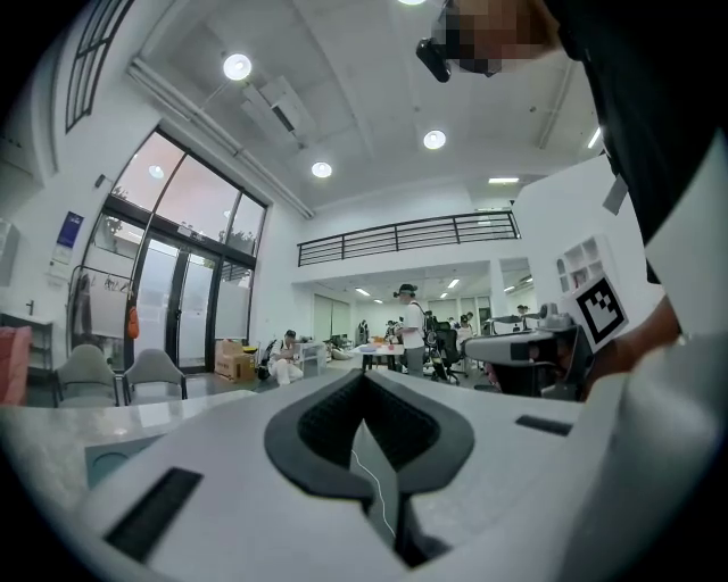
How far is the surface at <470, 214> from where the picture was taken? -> It's 3848 millimetres away.
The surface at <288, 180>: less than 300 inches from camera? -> Yep
